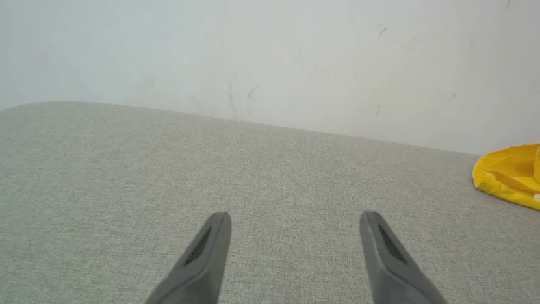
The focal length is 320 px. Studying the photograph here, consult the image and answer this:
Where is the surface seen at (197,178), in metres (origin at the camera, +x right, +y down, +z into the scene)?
(-0.064, 0.025, 0.292)

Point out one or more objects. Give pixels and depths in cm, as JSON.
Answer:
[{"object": "pale wall", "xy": [308, 34], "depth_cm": 52.1}]

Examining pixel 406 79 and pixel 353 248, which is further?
pixel 406 79

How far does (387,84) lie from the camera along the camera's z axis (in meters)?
0.540

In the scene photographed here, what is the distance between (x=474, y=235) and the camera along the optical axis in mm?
241

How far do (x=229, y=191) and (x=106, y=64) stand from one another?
17.35 inches

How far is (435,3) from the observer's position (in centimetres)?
47.2

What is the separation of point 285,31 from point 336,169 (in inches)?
11.48

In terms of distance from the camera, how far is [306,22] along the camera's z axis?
51.3cm

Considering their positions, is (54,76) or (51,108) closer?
(51,108)

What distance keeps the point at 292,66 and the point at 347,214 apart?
354 millimetres

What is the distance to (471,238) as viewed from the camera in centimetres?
23.7

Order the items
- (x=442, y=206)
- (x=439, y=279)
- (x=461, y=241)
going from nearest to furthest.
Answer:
(x=439, y=279)
(x=461, y=241)
(x=442, y=206)

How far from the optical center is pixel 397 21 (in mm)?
491

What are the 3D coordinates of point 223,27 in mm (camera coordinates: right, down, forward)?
(-73, -197, 536)

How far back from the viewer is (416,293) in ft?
0.216

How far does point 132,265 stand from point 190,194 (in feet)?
0.253

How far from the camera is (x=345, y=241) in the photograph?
227 millimetres
